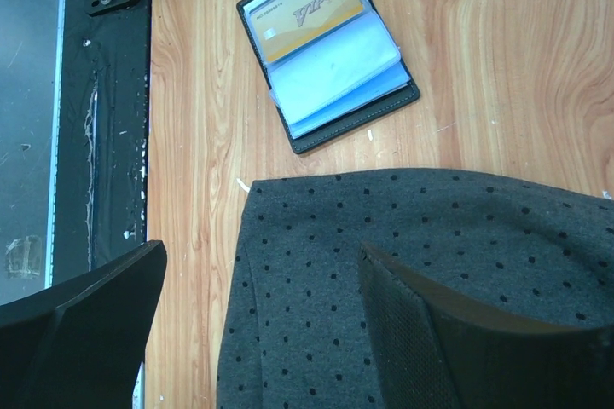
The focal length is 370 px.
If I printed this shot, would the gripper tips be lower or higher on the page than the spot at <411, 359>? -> Higher
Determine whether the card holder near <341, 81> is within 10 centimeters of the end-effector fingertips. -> No
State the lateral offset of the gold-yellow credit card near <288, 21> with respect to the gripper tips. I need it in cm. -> 2 centimeters to the right
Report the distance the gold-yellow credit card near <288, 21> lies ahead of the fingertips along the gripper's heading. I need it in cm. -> 23 centimeters
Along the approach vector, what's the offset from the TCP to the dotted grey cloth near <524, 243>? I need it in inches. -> 2 inches
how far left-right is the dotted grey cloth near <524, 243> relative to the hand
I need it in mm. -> 163 millimeters to the right
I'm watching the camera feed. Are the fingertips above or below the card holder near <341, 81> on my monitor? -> Below
